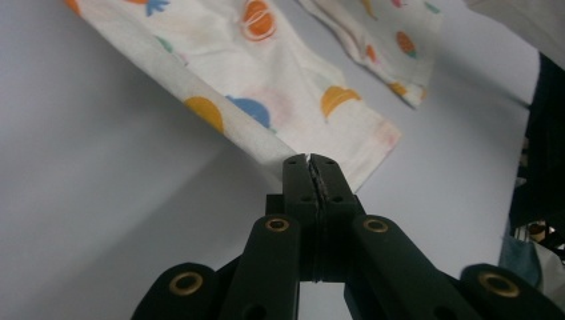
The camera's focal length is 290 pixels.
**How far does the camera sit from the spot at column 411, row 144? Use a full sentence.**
In this image, the depth of the spot at column 411, row 144 is roughly 218mm.

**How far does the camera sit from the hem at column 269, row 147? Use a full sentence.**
In this image, the depth of the hem at column 269, row 147 is roughly 123mm.

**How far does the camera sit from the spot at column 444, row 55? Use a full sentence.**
In this image, the depth of the spot at column 444, row 55 is roughly 286mm.

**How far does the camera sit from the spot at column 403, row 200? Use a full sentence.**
In this image, the depth of the spot at column 403, row 200 is roughly 194mm.

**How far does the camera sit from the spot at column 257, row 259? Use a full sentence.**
In this image, the depth of the spot at column 257, row 259 is roughly 61mm.

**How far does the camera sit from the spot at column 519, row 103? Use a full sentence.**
In this image, the depth of the spot at column 519, row 103 is roughly 314mm.

